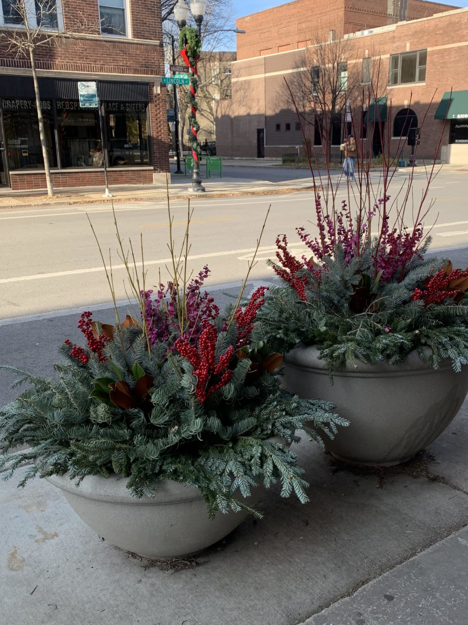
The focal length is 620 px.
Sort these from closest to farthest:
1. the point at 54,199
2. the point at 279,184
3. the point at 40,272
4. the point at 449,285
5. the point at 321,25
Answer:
the point at 449,285 → the point at 40,272 → the point at 54,199 → the point at 279,184 → the point at 321,25

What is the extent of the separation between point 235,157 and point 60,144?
4082 cm

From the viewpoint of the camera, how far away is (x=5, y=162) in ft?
69.4

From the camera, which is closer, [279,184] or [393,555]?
[393,555]

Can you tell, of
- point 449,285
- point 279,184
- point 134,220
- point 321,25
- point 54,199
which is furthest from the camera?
point 321,25

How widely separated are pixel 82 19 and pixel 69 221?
10232 mm

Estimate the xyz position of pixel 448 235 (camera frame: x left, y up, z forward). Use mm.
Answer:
(-4032, 1440, 11627)

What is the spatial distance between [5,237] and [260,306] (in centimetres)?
1021

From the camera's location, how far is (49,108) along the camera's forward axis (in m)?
21.4

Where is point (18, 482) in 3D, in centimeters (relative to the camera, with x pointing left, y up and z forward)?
(116, -91, 336)

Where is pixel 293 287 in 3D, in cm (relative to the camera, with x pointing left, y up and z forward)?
(-33, 14, 349)

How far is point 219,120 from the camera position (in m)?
62.5

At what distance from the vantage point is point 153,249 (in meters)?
10.6

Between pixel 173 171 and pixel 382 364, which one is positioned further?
pixel 173 171

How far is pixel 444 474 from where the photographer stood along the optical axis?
3.30 meters

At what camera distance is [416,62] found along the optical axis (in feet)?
137

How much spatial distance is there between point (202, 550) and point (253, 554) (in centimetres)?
22

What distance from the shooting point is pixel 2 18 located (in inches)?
785

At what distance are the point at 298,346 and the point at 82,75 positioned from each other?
20865 mm

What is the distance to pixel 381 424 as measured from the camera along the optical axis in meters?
3.03

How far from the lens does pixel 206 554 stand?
2707mm

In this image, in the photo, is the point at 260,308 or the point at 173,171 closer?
the point at 260,308

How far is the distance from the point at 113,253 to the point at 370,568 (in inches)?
323
